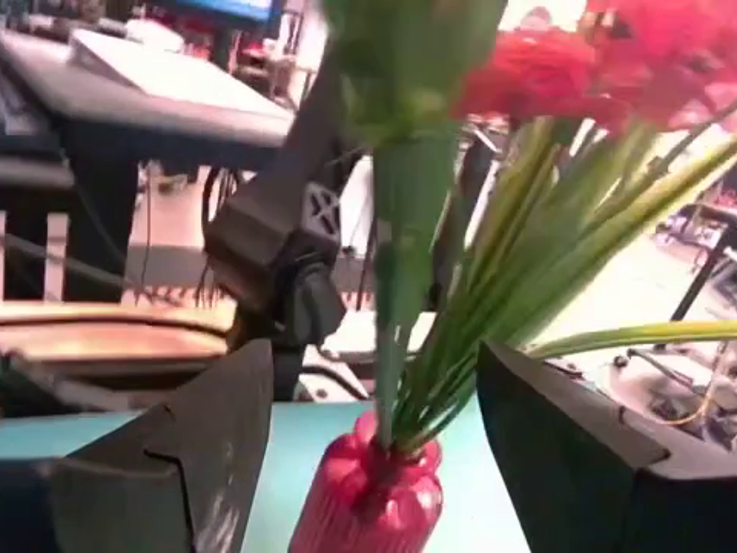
Q: What would a ruler say the red-orange flower near x=530, y=83 is, lengthwise?
A: About 2.7 centimetres.
Q: The red vase or the red-orange flower near x=530, y=83: which one is farther away from the camera?
A: The red vase.
Q: how wide would u say the red-orange flower near x=530, y=83 is
A: About 1.8 centimetres.
